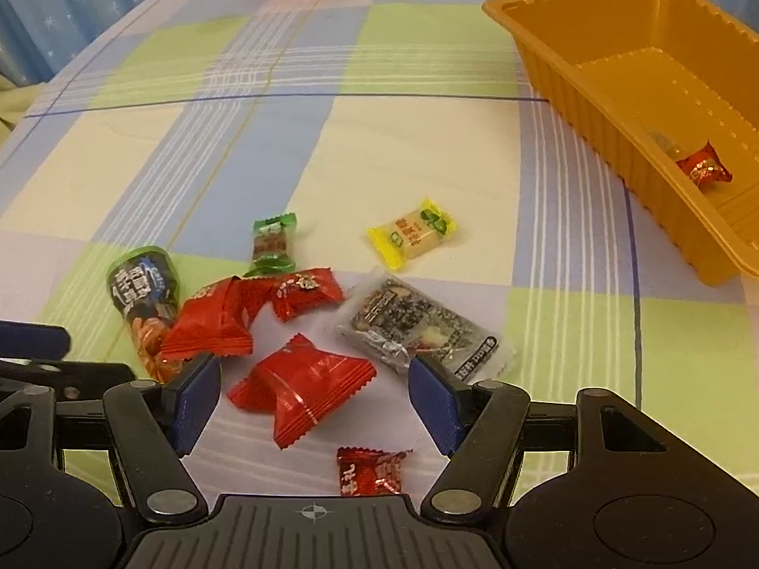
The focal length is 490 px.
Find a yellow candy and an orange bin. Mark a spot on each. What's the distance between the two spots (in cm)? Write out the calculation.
Yellow candy: at (412, 231), depth ≈ 26.7 cm
Orange bin: at (658, 102), depth ≈ 29.7 cm
Difference in the image plane ≈ 23.7 cm
Depth difference = 29.7 − 26.7 = 3.0 cm
Distance = √(difference in the image plane² + depth difference²) = √(23.7² + 3.0²) = 23.9 cm
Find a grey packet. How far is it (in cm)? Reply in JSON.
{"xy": [425, 326], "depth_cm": 21.7}
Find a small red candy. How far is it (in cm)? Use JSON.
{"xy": [370, 472], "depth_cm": 18.5}
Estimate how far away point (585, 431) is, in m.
0.070
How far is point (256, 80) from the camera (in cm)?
43.2
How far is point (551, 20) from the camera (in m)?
0.316
